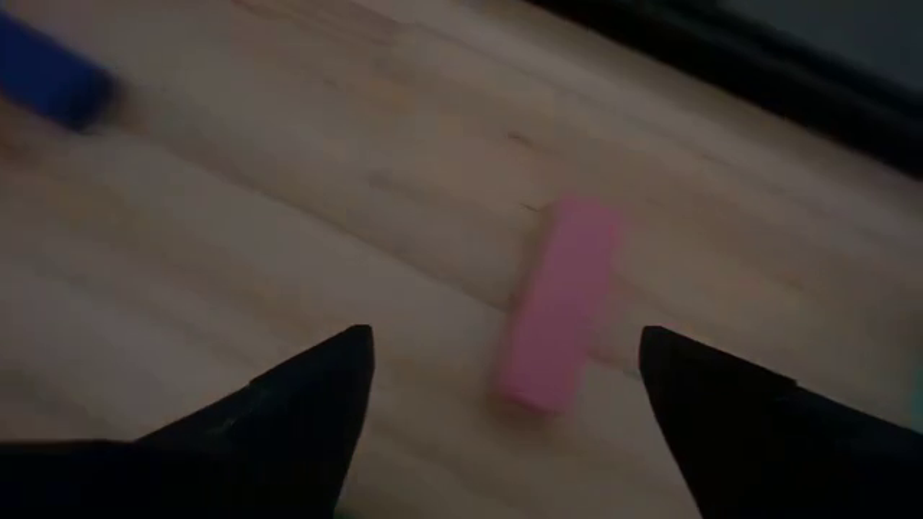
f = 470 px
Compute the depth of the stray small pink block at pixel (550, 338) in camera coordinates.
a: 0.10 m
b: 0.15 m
b: 0.15 m
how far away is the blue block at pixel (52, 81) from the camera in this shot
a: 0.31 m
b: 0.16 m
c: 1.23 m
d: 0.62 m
b: 0.16 m
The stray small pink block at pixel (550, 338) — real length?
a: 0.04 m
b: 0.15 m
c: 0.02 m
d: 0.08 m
d: 0.08 m
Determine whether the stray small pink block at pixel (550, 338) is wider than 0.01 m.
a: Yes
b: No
a: Yes
